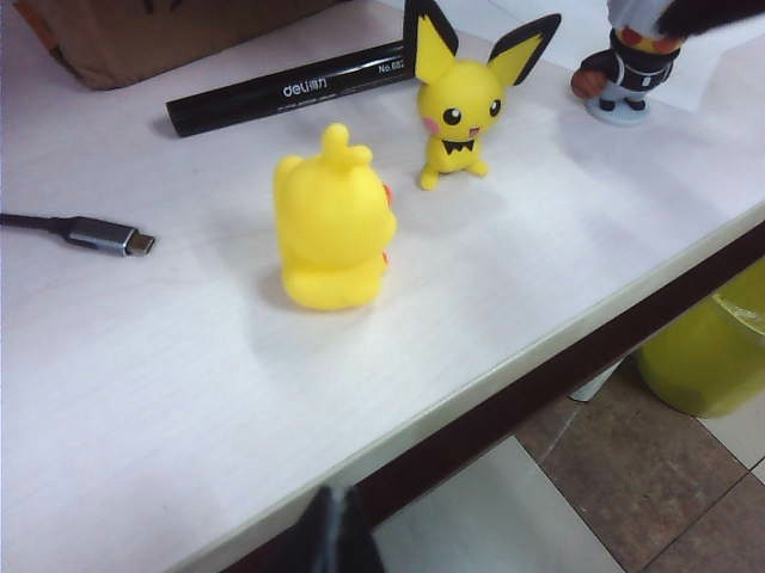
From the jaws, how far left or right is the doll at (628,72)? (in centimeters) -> 11.1 cm to the right
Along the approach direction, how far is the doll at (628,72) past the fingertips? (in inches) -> 7.6 in
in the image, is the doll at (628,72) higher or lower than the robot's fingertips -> higher
